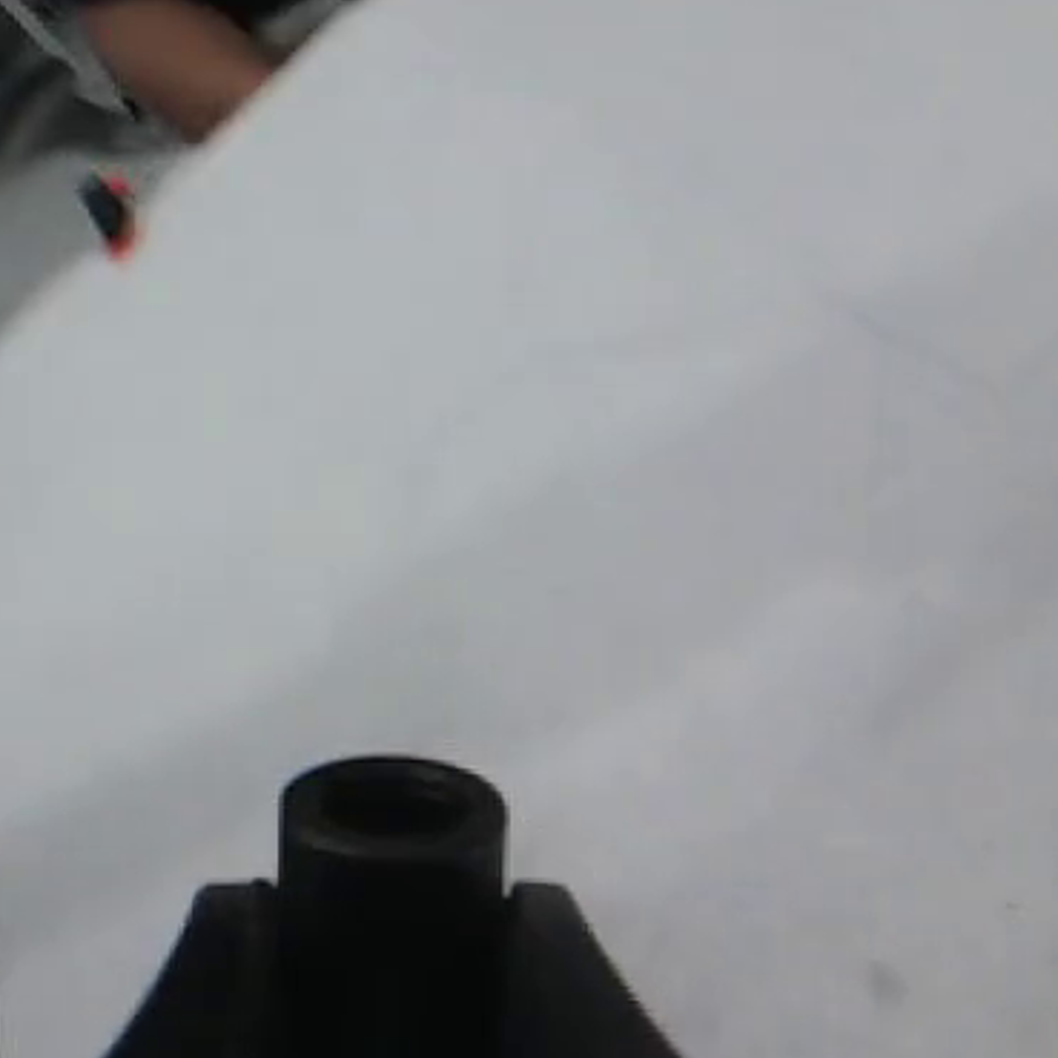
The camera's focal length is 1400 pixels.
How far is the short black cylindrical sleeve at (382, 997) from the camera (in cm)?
10.2
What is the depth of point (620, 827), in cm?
30.8
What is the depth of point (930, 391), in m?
0.320
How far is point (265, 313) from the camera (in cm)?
51.4
